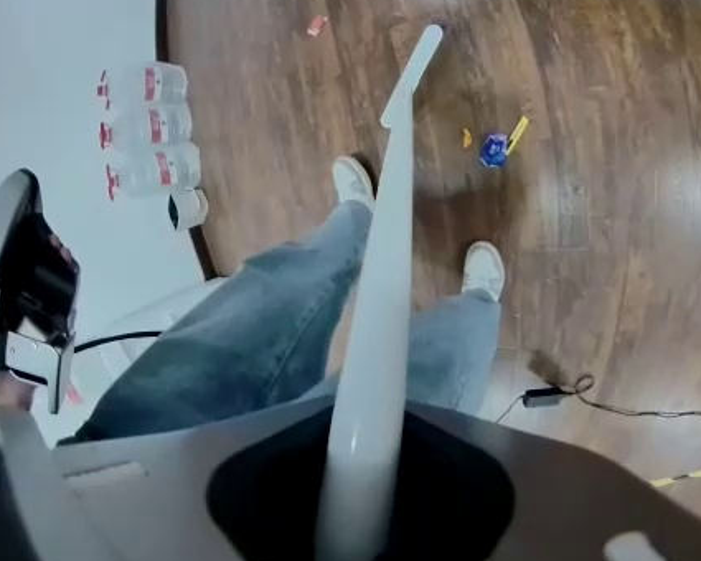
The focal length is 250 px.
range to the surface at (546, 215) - 46.3 cm
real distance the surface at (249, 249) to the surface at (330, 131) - 78.9 cm
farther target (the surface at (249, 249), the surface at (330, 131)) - the surface at (249, 249)
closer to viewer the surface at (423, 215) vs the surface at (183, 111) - the surface at (423, 215)
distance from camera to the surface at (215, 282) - 150.0 cm
